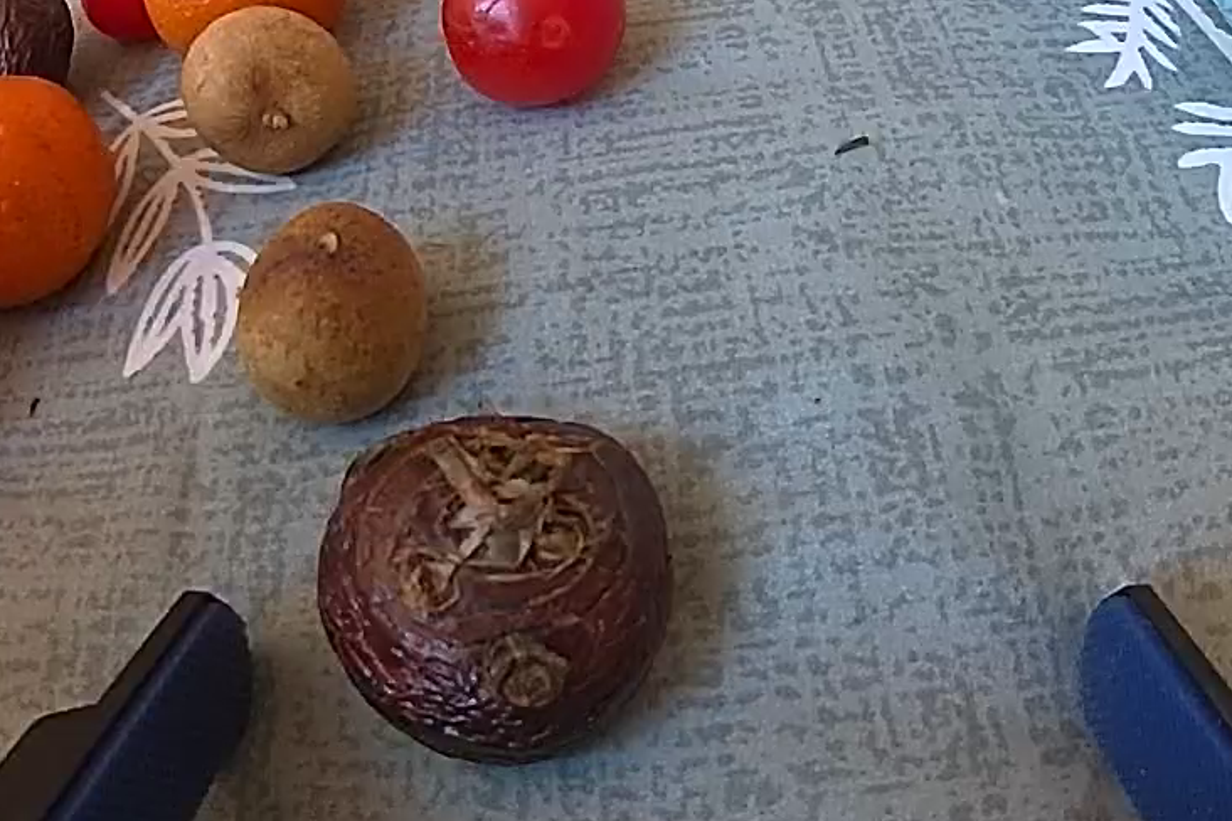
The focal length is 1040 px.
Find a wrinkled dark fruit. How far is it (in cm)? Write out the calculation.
Location: (493, 552)
Edge pixels: (318, 588), (670, 588)
Apparent size = 670 − 318 = 352 px
Physical size ≈ 3.6 cm
Distance from the camera = focal length × physical size / apparent size = 1040 × 3.6 / 352 = 10.6 cm
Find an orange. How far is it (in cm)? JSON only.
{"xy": [7, 174], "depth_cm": 12.9}
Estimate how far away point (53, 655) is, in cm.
11.1
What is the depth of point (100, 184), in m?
0.144
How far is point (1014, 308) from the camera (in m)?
0.135
